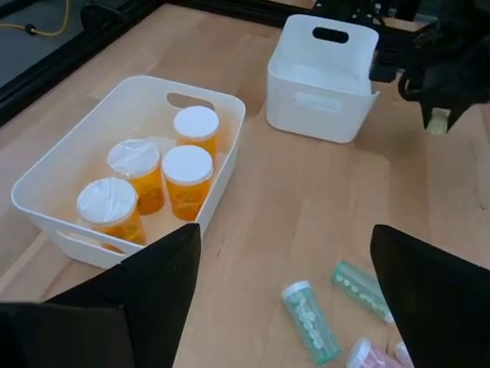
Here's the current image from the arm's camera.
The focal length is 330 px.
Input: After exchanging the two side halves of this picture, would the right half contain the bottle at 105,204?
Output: Yes
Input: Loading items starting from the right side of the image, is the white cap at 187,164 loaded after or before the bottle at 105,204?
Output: Before
